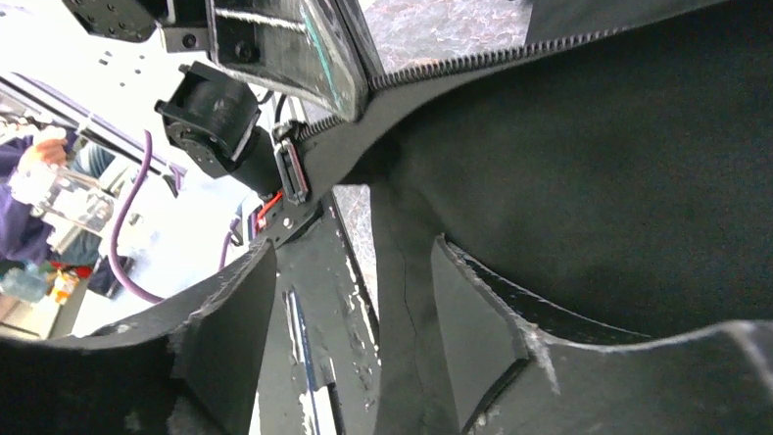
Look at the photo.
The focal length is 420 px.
Q1. sideways move needed to align with the zip slider?
a: left: 2.4 cm
b: right: 2.4 cm
A1. a

Q2. how far ahead along the gripper direction is the zip slider
A2. 2.9 cm

